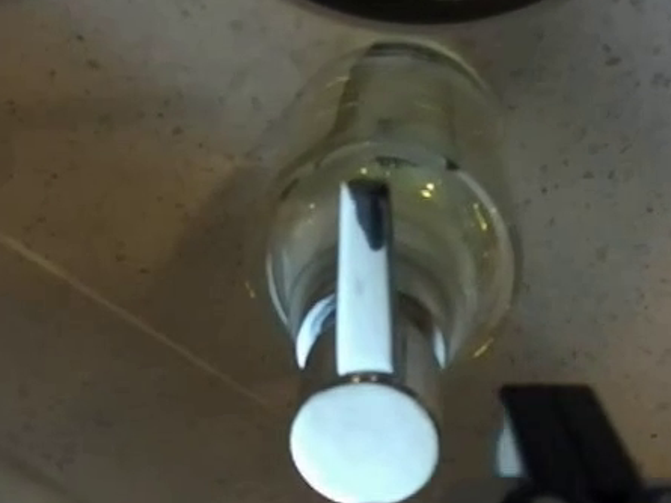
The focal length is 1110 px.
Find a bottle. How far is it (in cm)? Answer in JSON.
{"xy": [385, 214], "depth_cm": 23.0}
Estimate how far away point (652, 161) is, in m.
0.371
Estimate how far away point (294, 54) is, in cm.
36.2
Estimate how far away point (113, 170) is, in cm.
38.6
